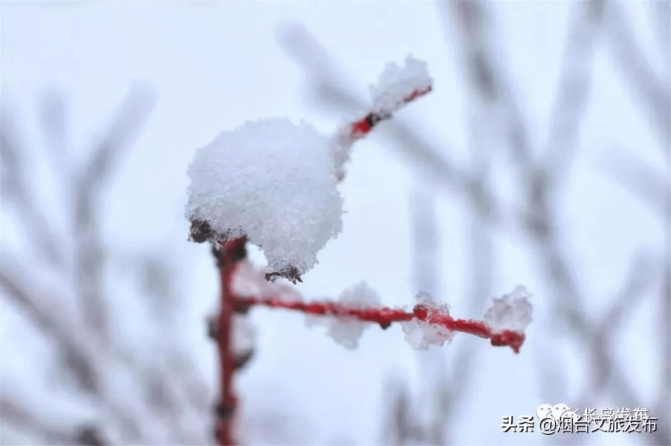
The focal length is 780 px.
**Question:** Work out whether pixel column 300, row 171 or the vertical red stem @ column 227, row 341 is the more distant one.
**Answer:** The vertical red stem @ column 227, row 341

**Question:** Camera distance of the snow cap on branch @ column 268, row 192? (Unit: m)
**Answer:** 0.109 m

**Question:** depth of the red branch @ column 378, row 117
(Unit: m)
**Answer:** 0.112 m

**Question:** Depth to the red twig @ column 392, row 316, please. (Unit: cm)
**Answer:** 10.7 cm

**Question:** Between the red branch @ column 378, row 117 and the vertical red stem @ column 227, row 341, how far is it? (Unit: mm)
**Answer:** 48 mm

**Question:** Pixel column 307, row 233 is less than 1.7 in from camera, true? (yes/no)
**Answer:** No

